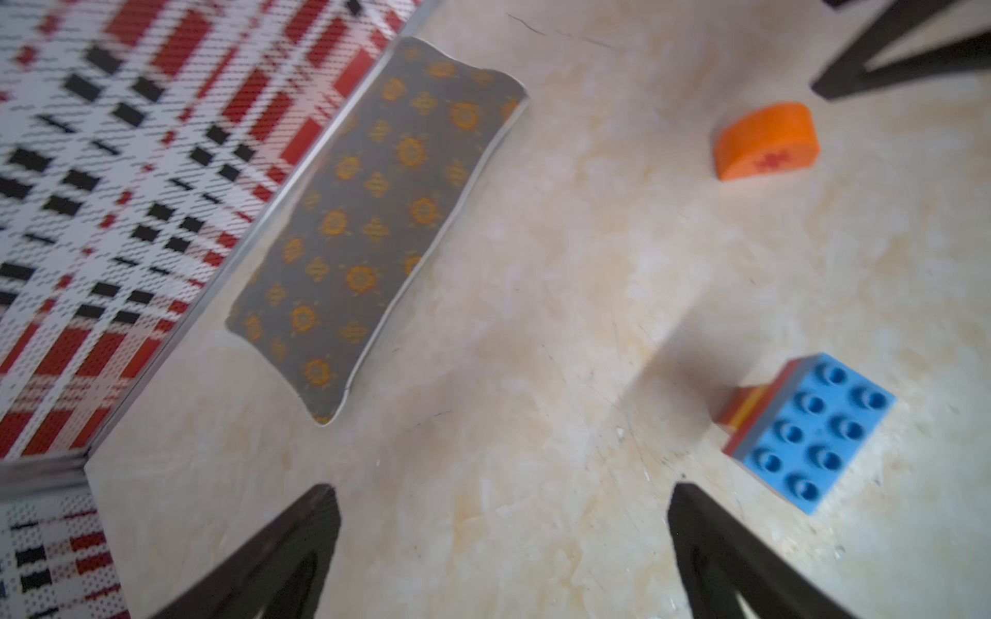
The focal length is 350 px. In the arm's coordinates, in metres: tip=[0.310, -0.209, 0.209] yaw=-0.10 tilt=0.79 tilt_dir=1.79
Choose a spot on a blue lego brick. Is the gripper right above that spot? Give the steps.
Blue lego brick: at (827, 409)
Spot straight below the gripper: (576, 442)
Gap right in the image ≈ 0.124 m
Gap up in the image ≈ 0.023 m
Image right, in the arm's axes = (cos(yaw), sin(yaw)) = (cos(-0.10), sin(-0.10)) = (0.995, -0.100)
Image up, in the arm's axes = (-sin(yaw), cos(yaw)) = (0.100, 0.995)
Move = gap right × image right + gap up × image up = 0.124 × (0.995, -0.100) + 0.023 × (0.100, 0.995) = (0.126, 0.010) m
New position = tip + move = (0.310, -0.209) + (0.126, 0.010) = (0.436, -0.199) m
Distance to move = √(0.126² + 0.010²) = 0.126 m
Lined up (within 0.02 m)? 0.126 ≥ 0.02, so no
